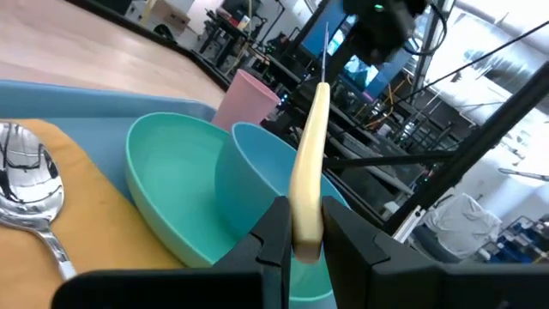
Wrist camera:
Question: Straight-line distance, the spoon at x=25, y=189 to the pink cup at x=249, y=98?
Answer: 28.3 centimetres

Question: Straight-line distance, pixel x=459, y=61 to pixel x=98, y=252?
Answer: 475.3 centimetres

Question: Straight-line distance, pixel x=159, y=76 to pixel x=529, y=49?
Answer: 473.9 centimetres

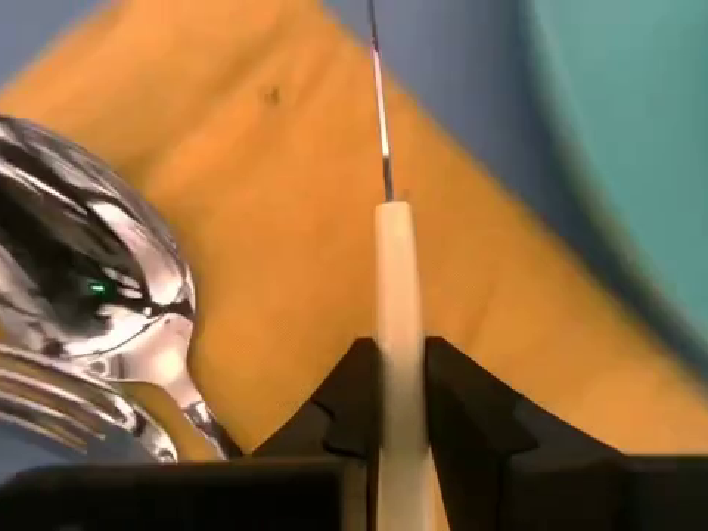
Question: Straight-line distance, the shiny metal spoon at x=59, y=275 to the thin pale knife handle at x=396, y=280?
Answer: 7.5 centimetres

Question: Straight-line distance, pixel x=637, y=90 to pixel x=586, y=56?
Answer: 1.7 centimetres

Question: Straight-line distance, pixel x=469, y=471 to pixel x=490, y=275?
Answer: 6.1 centimetres

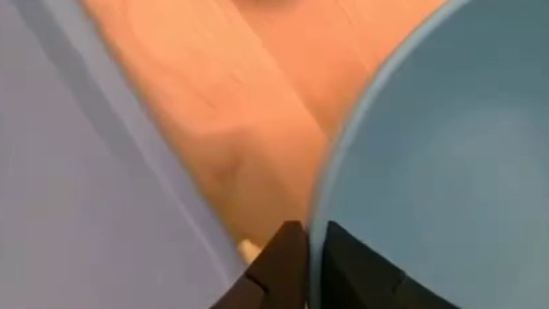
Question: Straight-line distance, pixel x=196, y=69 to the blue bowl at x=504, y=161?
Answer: 11.5 centimetres

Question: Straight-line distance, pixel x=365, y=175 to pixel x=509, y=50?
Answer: 5.2 centimetres

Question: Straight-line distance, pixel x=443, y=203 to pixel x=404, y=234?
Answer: 1.6 centimetres

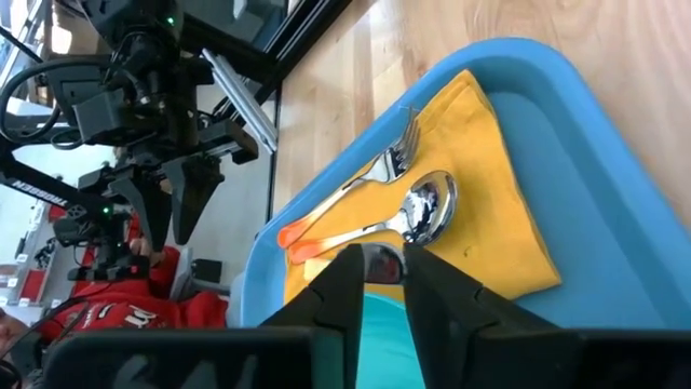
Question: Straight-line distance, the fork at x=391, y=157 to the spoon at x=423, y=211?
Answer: 6.1 centimetres

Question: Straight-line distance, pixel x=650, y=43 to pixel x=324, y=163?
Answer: 25.1 centimetres

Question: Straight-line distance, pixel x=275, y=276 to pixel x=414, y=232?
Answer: 21.4 centimetres

